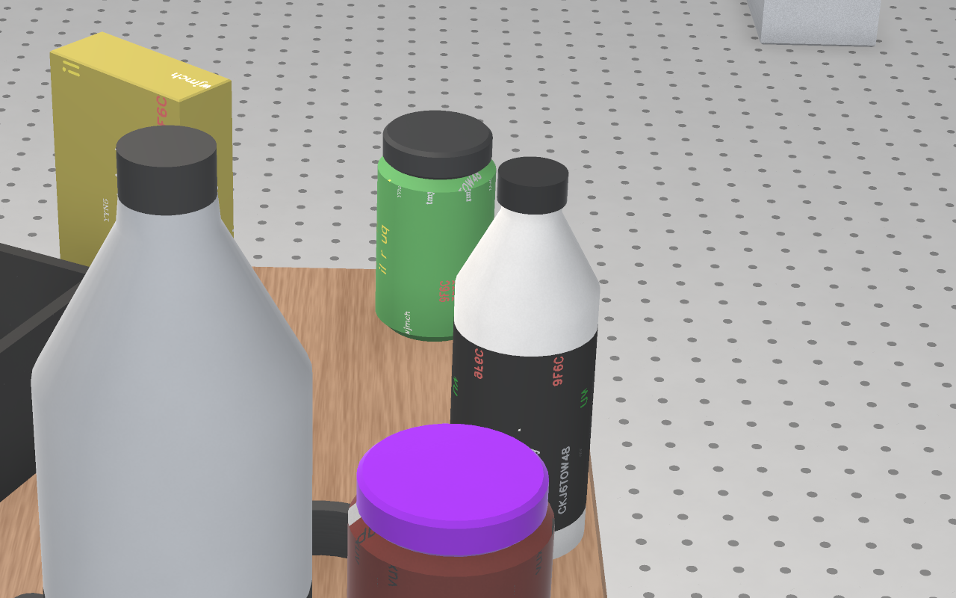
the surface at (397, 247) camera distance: 124 cm
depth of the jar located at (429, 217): 123 cm
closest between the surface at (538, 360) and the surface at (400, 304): the surface at (538, 360)
